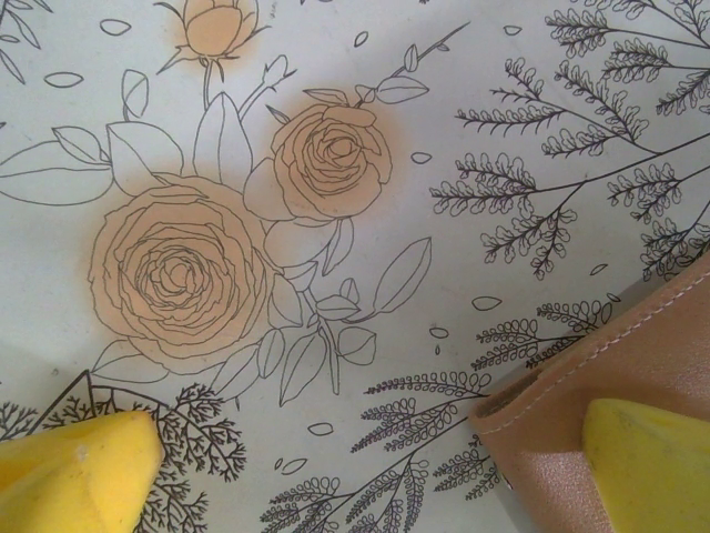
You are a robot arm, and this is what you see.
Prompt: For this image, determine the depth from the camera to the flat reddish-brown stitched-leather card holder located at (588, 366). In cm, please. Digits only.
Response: 9.5

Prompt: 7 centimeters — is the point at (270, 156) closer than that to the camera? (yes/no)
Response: No

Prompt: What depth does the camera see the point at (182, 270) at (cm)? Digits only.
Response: 9.4

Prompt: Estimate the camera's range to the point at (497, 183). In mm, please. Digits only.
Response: 101

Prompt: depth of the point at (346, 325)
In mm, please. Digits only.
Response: 98

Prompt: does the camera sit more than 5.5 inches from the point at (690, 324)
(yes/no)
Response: No

